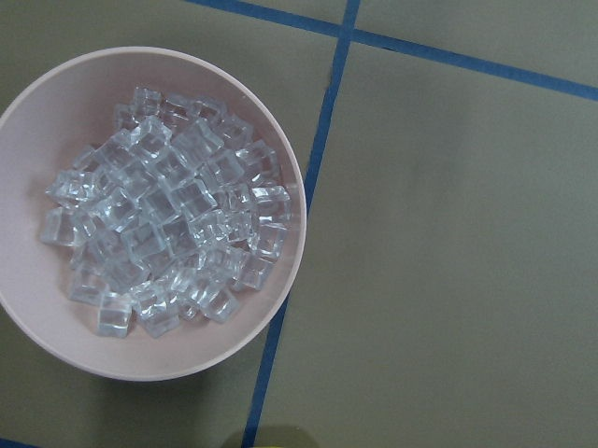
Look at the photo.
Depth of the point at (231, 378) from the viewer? That's 0.363 metres.
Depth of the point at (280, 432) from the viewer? That's 0.365 metres.
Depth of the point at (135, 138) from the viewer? That's 0.299 metres.
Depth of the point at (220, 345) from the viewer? That's 0.279 metres.
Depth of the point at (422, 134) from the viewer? That's 0.351 metres.
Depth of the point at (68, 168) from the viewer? That's 0.316 metres.
